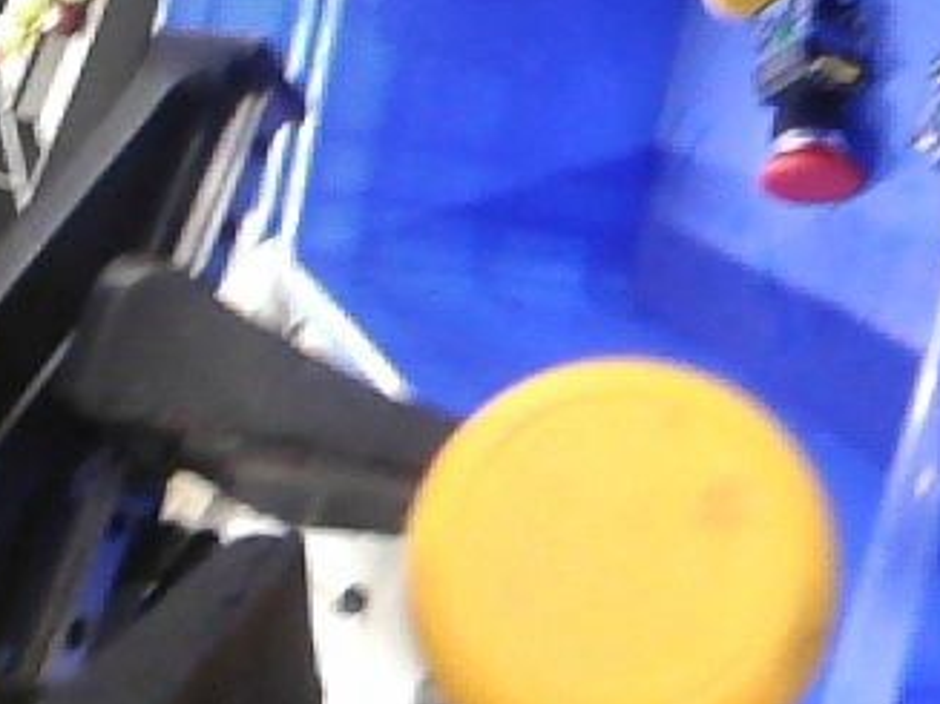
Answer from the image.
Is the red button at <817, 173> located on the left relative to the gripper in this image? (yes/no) no
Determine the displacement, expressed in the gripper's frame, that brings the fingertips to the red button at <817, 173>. right by 0.062 m, then down by 0.087 m, then forward by 0.388 m
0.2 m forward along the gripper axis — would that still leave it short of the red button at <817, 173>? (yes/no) yes
